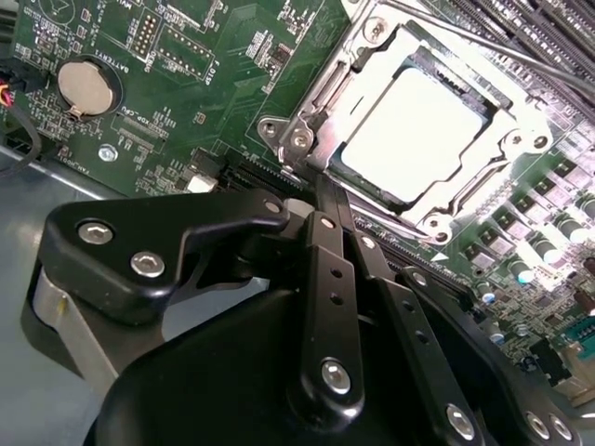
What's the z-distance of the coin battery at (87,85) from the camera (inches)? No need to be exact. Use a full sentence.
The distance from the camera to the coin battery at (87,85) is 5 inches.
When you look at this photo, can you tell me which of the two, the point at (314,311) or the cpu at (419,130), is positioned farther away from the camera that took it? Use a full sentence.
Seen from the camera, of the point at (314,311) and the cpu at (419,130) the further one is the cpu at (419,130).
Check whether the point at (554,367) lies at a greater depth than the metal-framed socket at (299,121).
Yes.
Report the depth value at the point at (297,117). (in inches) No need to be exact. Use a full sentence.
By my estimate, the point at (297,117) is 6 inches from the camera.
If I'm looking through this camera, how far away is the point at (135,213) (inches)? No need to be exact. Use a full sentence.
From the lens, the point at (135,213) is about 3 inches away.
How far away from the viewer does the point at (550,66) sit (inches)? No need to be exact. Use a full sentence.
The camera's distance to the point at (550,66) comes out to 5 inches.
